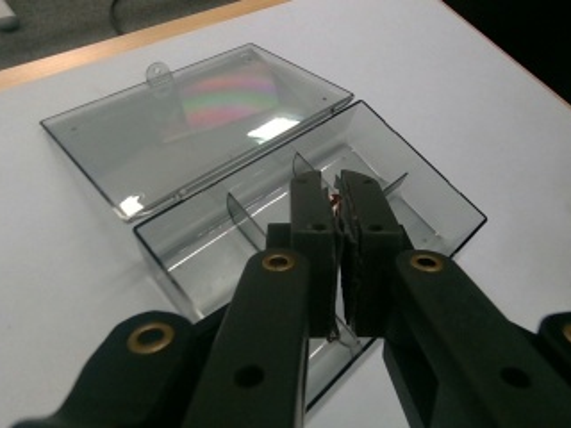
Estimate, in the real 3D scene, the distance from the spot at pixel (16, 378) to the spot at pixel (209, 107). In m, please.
approx. 0.200 m
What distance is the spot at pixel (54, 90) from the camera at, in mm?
approx. 287 mm
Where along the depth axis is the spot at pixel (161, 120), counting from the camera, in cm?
approx. 27.5 cm
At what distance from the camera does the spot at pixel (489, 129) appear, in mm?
approx. 360 mm
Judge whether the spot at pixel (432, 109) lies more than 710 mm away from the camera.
no
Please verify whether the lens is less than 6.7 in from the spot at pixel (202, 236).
no
